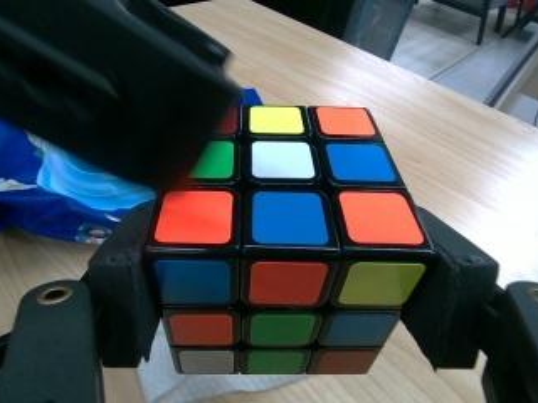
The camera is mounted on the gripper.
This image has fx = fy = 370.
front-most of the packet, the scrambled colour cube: The scrambled colour cube
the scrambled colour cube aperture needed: 5 centimeters
